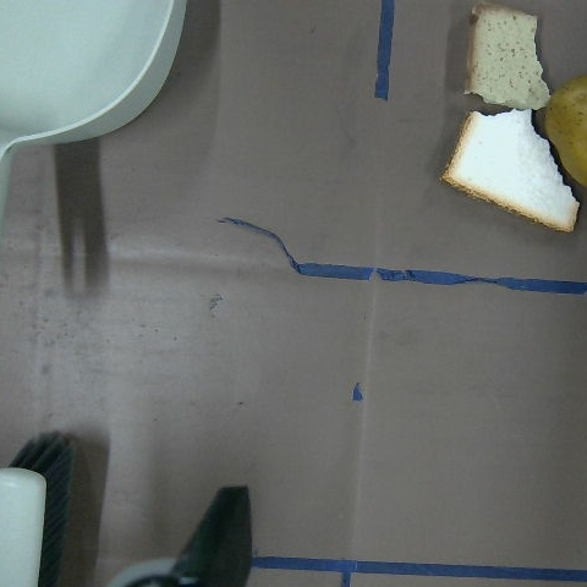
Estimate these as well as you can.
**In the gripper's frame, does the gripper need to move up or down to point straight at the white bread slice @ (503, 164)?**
up

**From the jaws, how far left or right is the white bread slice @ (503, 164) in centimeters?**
8.1 to the right

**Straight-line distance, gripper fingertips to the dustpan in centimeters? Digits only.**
42.0

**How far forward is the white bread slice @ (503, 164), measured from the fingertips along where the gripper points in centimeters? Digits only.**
28.5

